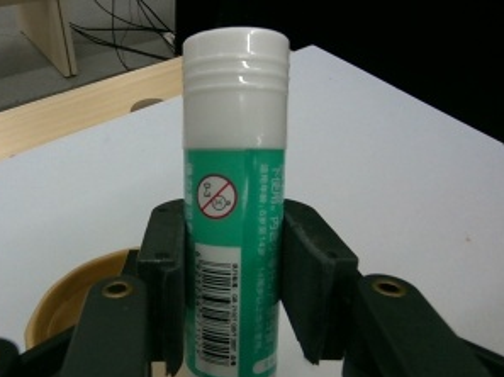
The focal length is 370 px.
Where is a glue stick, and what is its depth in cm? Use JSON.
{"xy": [233, 56], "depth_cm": 7.2}
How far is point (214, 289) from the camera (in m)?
0.079
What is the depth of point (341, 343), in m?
0.069
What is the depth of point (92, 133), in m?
0.334
